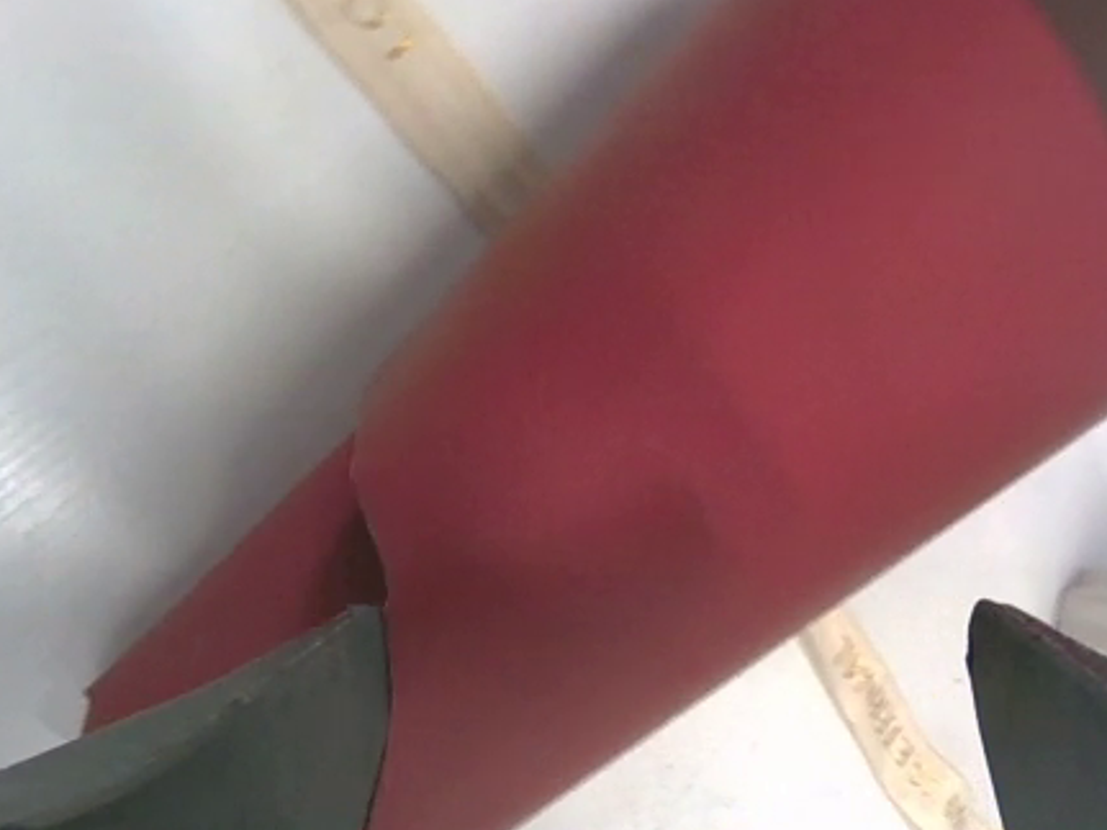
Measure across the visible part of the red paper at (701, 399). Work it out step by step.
Physical size: about 10.1 cm
Edge pixels: (512, 224), (884, 567)
Apparent size = sqrt((884 - 512)^2 + (567 - 224)^2) = 506 px
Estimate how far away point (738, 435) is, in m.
0.175
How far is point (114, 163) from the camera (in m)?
0.176
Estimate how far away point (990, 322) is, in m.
0.193
